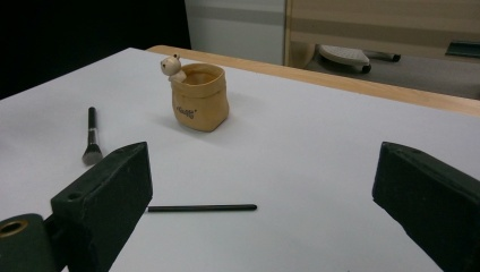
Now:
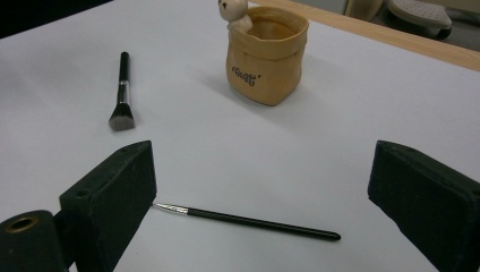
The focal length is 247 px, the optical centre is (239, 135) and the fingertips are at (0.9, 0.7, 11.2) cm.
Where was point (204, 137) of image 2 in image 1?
[159, 159]
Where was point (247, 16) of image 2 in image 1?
[181, 71]
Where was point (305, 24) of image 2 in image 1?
[221, 71]
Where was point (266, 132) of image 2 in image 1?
[206, 149]
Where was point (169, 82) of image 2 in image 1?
[129, 125]
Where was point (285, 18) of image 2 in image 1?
[210, 69]
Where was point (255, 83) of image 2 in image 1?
[193, 116]
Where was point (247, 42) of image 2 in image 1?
[182, 88]
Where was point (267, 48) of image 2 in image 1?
[196, 90]
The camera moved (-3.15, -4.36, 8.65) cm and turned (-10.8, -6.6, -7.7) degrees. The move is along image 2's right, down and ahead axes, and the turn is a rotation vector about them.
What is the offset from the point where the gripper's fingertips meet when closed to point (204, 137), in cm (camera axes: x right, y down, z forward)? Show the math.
Match in image 1: (159, 159)
Lens distortion: small
Corrected for the turn = (159, 159) rotated by (10.8, 6.6, 7.7) degrees = (190, 104)
Parallax in y = 104 - 137 = -33 px
Pixels from centre = 104 - 135 = -31 px
Depth = (focal length × move down - pixels from centre × move ahead) / parallax = (247 × (-4.36) - (-31) × 8.65) / (-33) = (-1076.92 - (-268.15)) / (-33) = -808.77 / (-33) = 24.5 cm
Right of the camera = (x - centre x) × depth / focal length = (204 - 239) × 24.5 / 247 = -3.5 cm
Down from the camera = (y - centre y) × depth / focal length = (137 - 135) × 24.5 / 247 = 0.2 cm
Offset = (right, down, depth) - fingertips = (-3.5, 0.2, 24.5) - (0.9, 0.7, 11.2) = (-4.4, -0.5, 13.3) cm
Between the fingers? no
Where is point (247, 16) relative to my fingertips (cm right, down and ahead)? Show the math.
Match in image 1: (181, 71)
Lens distortion: small
Corrected for the turn = (181, 71) rotated by (10.8, 6.6, 7.7) degrees = (220, 14)
Parallax in x = 220 - 247 = -27 px
Pixels from centre = 220 - 239 = -19 px
Depth = (focal length × move right - pixels from centre × move ahead) / parallax = (247 × (-3.15) - (-19) × 8.65) / (-27) = (-778.05 - (-164.35)) / (-27) = -613.7 / (-27) = 22.7 cm
Right of the camera = (x - centre x) × depth / focal length = (247 - 239) × 22.7 / 247 = 0.7 cm
Down from the camera = (y - centre y) × depth / focal length = (16 - 135) × 22.7 / 247 = -10.9 cm
Offset = (right, down, depth) - fingertips = (0.7, -10.9, 22.7) - (0.9, 0.7, 11.2) = (-0.2, -11.6, 11.5) cm
Between the fingers? no
